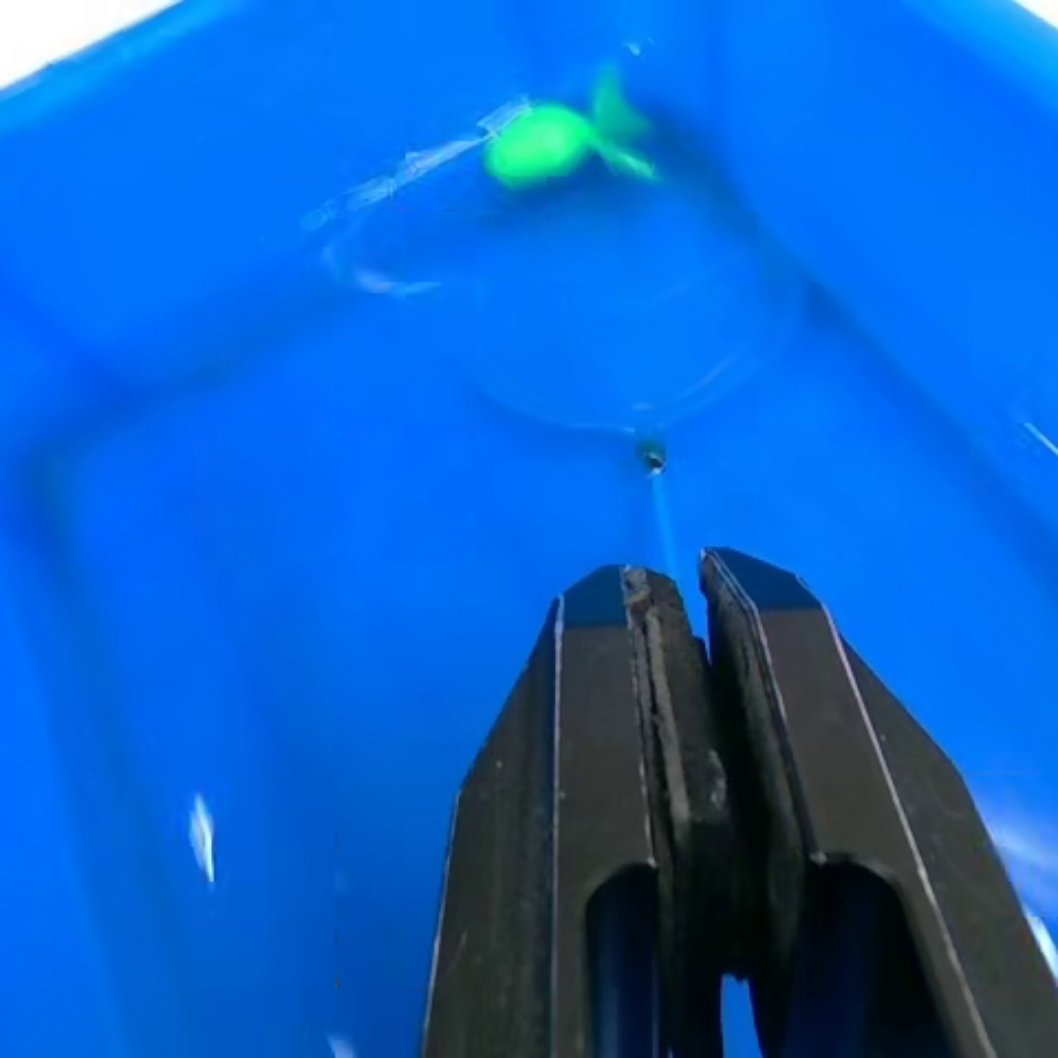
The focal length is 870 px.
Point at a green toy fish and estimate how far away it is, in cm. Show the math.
Location: (552, 137)
Edge pixels: (497, 133), (646, 123)
Size in pixels = √((646 - 497)² + (133 - 123)²) = 149 px
Real size ≈ 3.3 cm
Depth = focal length · real size / size in pixels = 870 · 3.3 / 149 = 19.3 cm
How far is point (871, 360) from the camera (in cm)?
16.0
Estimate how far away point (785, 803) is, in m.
0.059
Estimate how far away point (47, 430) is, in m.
0.181
